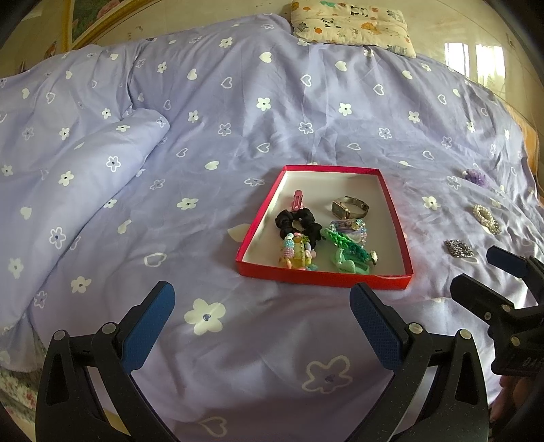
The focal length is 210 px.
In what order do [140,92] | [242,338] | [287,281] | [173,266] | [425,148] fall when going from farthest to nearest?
1. [140,92]
2. [425,148]
3. [173,266]
4. [287,281]
5. [242,338]

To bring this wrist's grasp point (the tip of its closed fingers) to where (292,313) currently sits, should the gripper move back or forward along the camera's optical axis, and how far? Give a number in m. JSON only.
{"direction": "forward", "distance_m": 0.068}

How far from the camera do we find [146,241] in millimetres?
315

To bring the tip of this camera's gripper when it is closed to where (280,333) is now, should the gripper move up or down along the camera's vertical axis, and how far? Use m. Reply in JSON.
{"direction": "down", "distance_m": 0.064}

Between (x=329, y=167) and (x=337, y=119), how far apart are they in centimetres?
22.4

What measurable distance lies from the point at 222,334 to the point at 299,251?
0.129 metres

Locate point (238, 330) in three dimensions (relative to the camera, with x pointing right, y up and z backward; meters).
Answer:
(-0.024, -0.105, -0.187)

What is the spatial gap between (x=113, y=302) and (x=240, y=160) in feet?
1.386

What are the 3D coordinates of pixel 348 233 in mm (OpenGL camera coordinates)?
(120, -13, -275)

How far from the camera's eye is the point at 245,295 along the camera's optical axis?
228 millimetres

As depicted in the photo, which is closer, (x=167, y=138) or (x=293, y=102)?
(x=293, y=102)

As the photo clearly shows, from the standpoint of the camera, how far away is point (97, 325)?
0.616ft

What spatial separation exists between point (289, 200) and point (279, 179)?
61 mm

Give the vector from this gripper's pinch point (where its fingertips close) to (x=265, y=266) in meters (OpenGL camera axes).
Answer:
(0.003, -0.014, -0.103)

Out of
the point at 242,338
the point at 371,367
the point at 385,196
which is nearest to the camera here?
the point at 371,367

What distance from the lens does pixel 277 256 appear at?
0.277 metres

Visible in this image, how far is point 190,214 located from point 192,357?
25.8 centimetres

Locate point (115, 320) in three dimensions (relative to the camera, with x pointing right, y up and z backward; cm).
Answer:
(-18.7, -12.3, -19.7)

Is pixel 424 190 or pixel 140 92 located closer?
pixel 424 190

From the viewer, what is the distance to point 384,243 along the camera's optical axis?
258mm

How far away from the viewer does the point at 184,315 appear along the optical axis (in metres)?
0.197

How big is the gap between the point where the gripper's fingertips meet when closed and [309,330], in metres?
0.082

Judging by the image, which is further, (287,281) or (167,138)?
(167,138)

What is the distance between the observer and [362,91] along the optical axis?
0.495 metres

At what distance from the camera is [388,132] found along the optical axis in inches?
19.87

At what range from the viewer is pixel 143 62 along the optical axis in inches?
20.36
